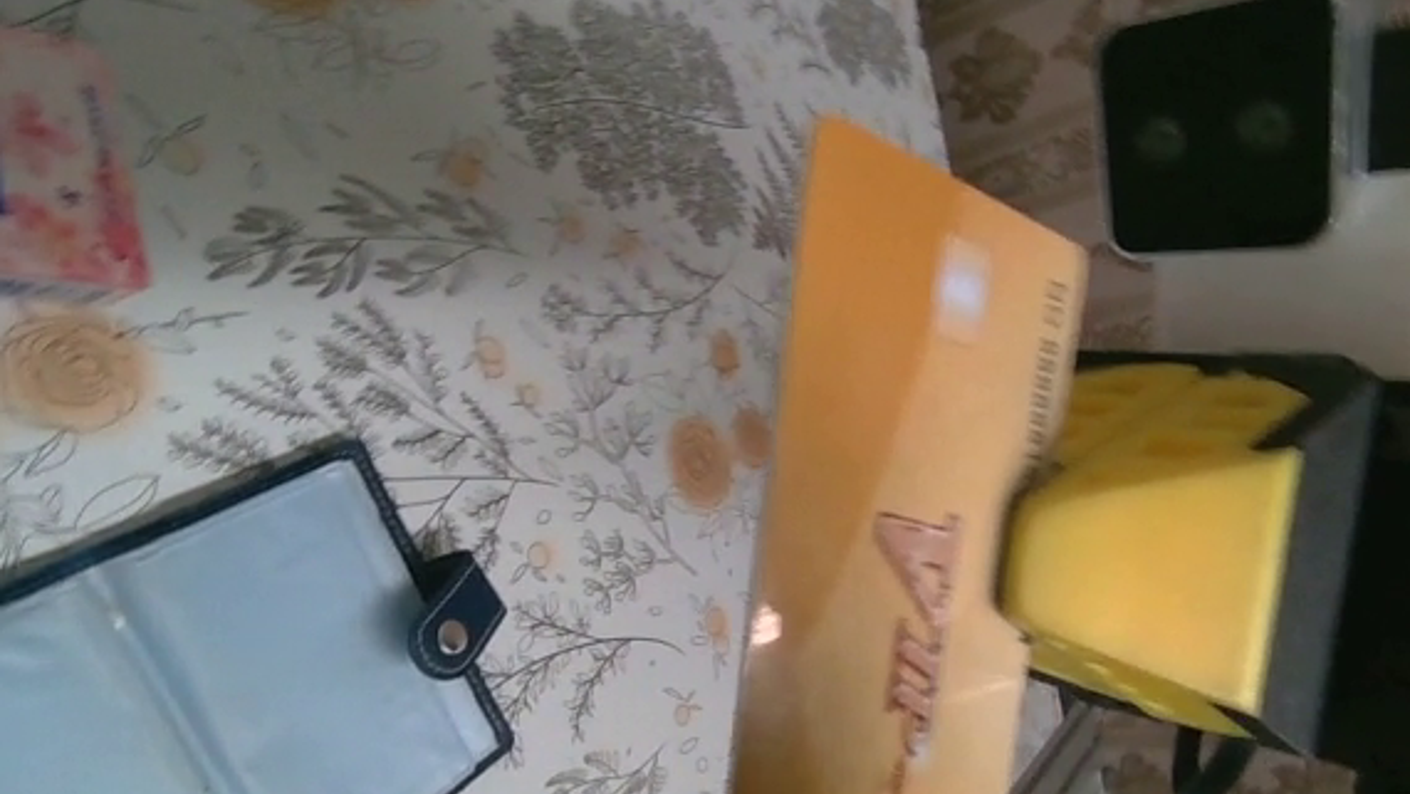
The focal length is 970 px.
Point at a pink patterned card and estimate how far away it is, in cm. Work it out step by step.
Pixel: (63, 157)
Opposite edges: (75, 43), (75, 288)
Apparent size = 288 − 43 = 245 px
True size ≈ 5.3 cm
Depth = focal length × true size ÷ apparent size = 970 × 5.3 ÷ 245 = 21.0 cm
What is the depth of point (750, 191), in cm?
45.6
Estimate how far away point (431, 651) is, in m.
0.258
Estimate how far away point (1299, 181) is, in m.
0.159
